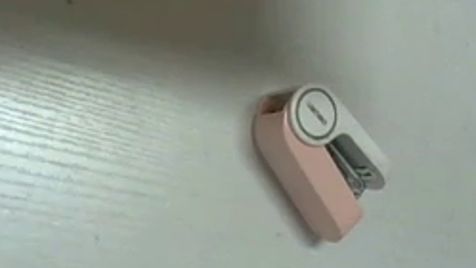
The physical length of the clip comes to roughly 0.063 m.
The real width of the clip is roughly 0.042 m.
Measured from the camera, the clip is 0.314 m away.
